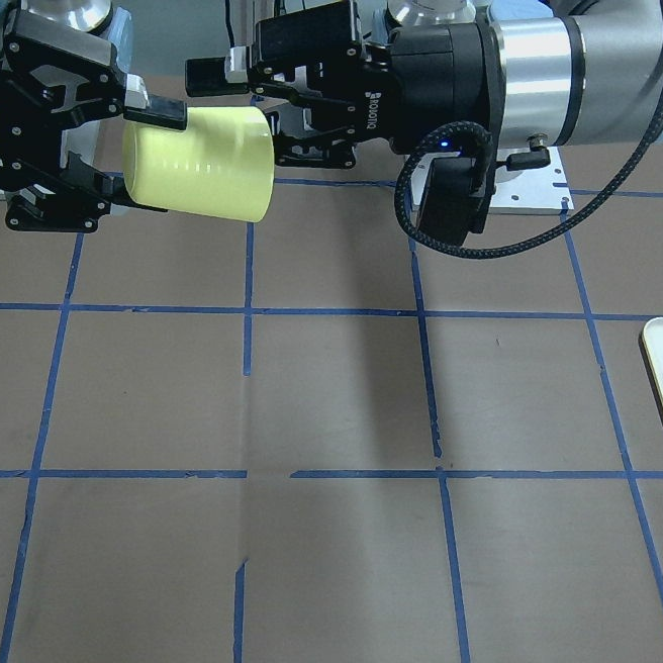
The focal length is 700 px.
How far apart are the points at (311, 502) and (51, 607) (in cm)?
31.1
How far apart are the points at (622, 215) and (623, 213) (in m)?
0.006
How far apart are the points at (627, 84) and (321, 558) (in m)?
0.57
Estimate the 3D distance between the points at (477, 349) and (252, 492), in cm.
36.3
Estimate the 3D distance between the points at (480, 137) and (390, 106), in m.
0.06
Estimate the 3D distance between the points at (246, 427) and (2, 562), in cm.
31.6
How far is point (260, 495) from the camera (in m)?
0.84
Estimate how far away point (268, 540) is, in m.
0.81
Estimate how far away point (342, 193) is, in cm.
108.9
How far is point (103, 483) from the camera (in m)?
0.84
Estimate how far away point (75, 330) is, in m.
0.94
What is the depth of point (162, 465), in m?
0.86
